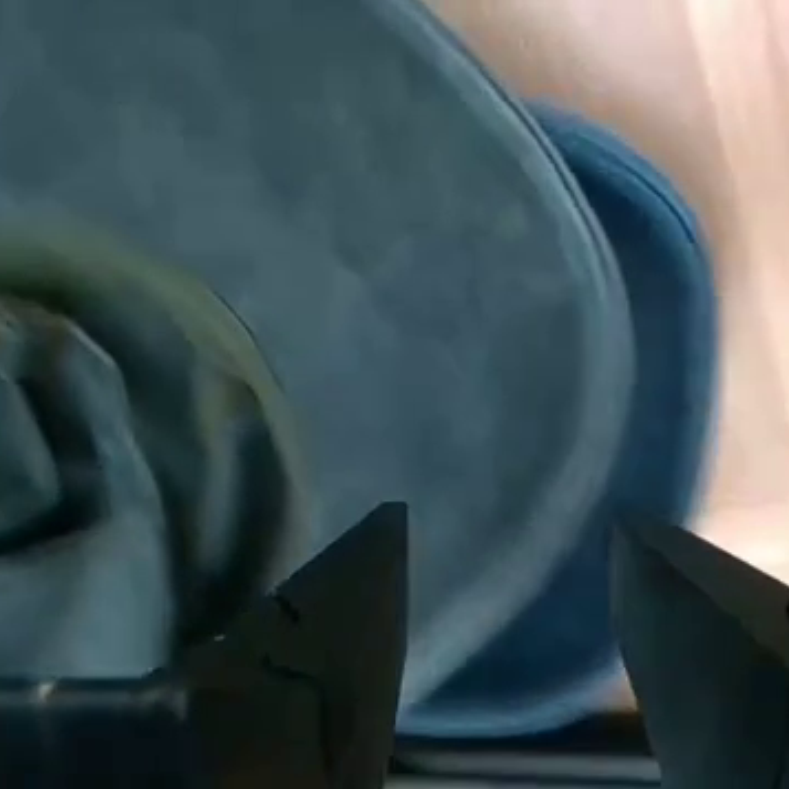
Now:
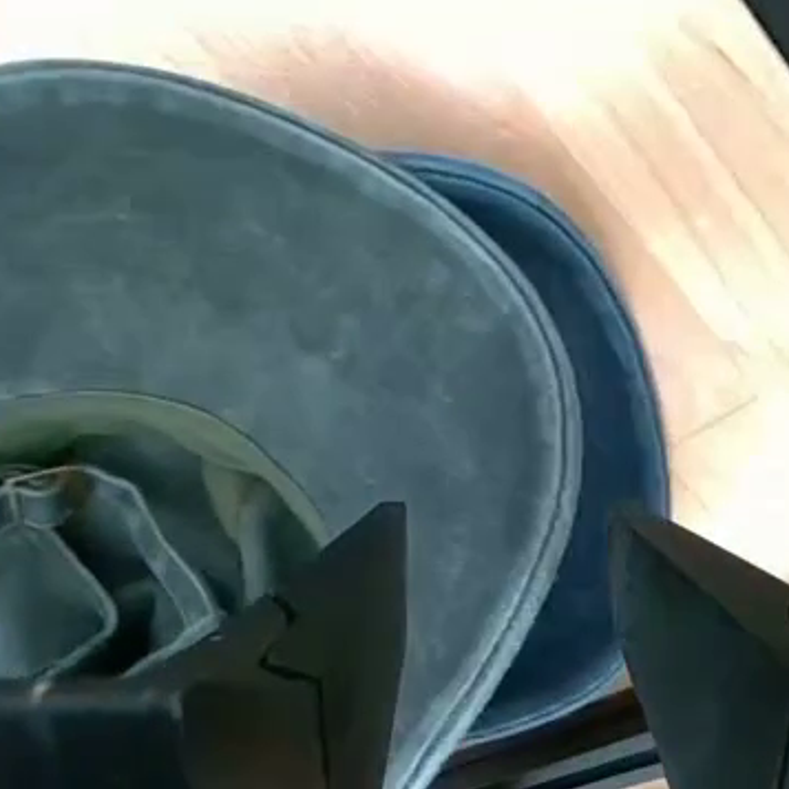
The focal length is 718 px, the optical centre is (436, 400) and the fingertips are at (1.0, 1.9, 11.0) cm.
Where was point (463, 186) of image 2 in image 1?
[600, 166]
